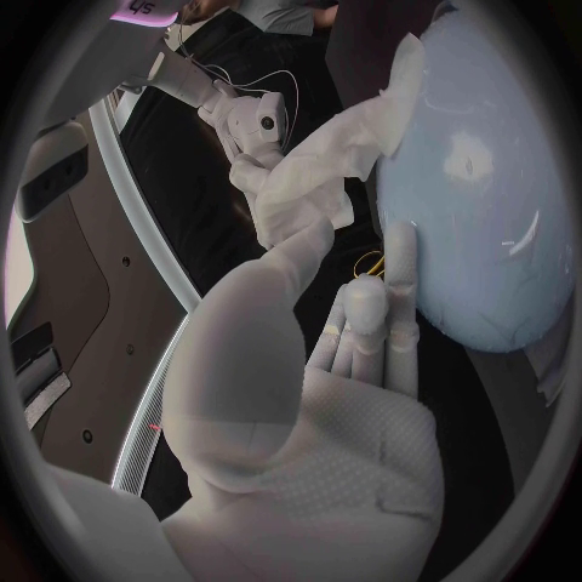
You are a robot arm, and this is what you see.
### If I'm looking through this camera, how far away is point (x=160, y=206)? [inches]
40.8 inches

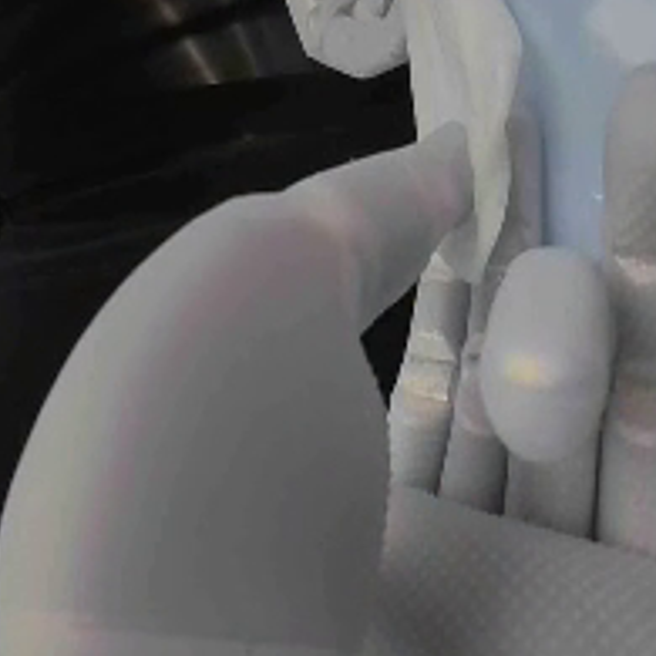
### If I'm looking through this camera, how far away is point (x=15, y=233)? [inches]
54.9 inches

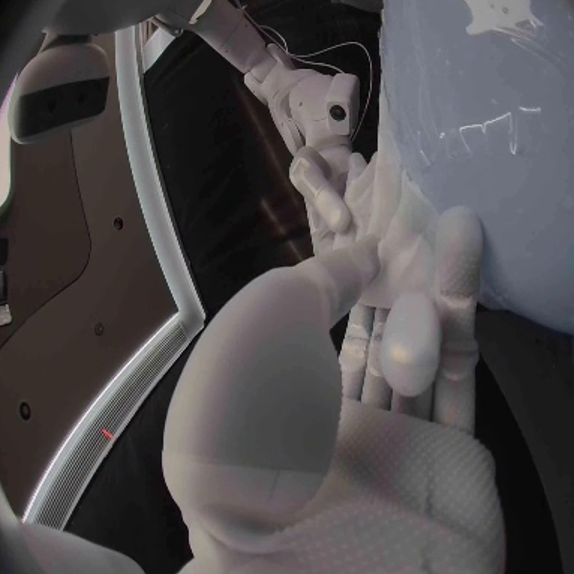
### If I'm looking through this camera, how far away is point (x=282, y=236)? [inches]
46.7 inches

